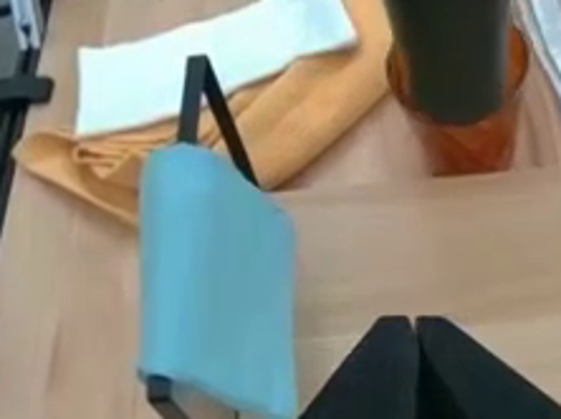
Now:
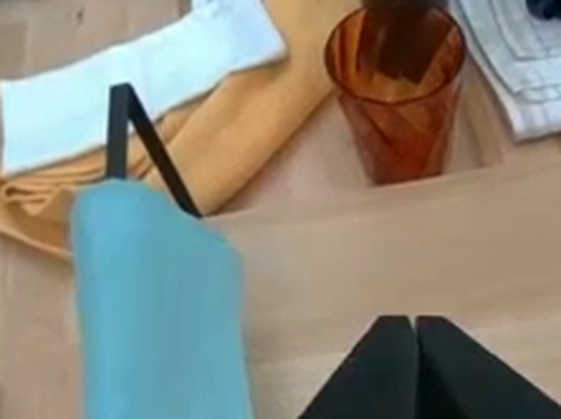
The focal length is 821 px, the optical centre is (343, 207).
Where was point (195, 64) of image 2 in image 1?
[267, 46]
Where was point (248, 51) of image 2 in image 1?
[320, 37]
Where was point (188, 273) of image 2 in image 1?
[246, 239]
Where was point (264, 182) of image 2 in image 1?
[324, 165]
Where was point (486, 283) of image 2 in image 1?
[533, 281]
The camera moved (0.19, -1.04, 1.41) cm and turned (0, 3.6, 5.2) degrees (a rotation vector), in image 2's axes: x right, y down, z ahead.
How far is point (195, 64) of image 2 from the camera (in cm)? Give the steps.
Same point in image 1: (267, 46)
Lens distortion: small
With the camera's turn undone = (267, 46) rotated by (0, -3.6, -5.2) degrees = (200, 55)
Parallax in y = 55 − 64 = -9 px, too small to triangulate
Depth ≈ 65.3 cm
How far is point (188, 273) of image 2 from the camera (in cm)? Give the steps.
Same point in image 1: (246, 239)
Lens distortion: small
With the camera's turn undone = (246, 239) rotated by (0, -3.6, -5.2) degrees = (197, 250)
Parallax in y = 250 − 273 = -23 px
Pixels from centre = 250 − 207 = 43 px
Depth = (focal length × move down − pixels from centre × move ahead) ÷ parallax = (821 × (-1.04) − 43 × 1.41) ÷ (-23) = (-853.84 − 60.63) ÷ (-23) = -914.47 ÷ (-23) = 39.8 cm
